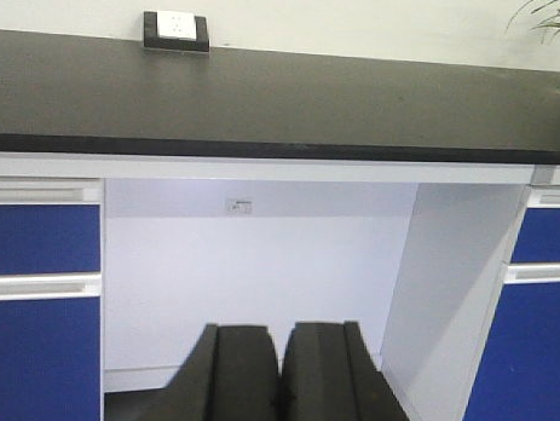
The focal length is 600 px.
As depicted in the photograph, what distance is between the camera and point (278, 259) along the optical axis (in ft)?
4.498

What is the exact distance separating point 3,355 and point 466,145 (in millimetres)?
770

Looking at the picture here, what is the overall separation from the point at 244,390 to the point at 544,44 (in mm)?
1839

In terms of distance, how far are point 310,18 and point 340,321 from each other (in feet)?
2.504

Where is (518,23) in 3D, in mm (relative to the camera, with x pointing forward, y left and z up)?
(1655, -651, 512)

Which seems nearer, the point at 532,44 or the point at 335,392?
the point at 335,392

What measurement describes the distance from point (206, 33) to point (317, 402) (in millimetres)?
1410

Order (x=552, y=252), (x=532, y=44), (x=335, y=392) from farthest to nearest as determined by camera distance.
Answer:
1. (x=532, y=44)
2. (x=552, y=252)
3. (x=335, y=392)

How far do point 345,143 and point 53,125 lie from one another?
40.3 centimetres

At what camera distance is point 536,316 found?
1.135 m

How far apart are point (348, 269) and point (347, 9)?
65.9 cm

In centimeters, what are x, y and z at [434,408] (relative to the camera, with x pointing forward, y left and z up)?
(130.8, -33.6, -43.0)

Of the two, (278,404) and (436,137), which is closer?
(278,404)

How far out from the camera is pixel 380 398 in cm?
9.2

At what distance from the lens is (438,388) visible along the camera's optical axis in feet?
4.234

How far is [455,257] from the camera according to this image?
1.221 m

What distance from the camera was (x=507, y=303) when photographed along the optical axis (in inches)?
43.34

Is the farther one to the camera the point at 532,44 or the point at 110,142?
the point at 532,44

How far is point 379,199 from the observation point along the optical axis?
4.485 ft

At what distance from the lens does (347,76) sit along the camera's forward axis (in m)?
1.321

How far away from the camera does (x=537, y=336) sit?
1.158 m

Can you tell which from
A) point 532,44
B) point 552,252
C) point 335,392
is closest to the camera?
point 335,392

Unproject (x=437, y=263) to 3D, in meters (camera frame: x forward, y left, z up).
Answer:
(1.291, -0.337, -0.113)
